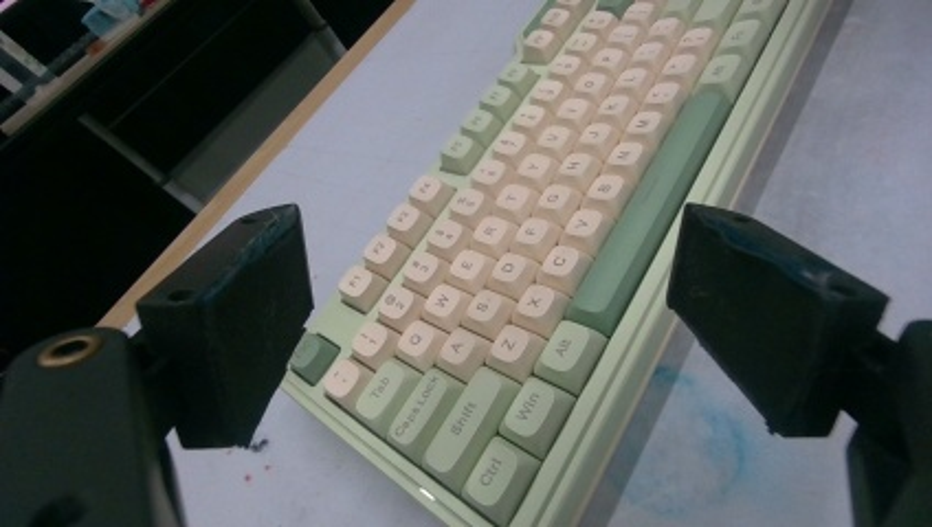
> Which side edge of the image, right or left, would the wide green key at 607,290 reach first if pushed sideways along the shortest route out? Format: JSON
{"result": "right"}
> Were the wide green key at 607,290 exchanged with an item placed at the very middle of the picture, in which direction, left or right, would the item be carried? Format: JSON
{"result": "right"}
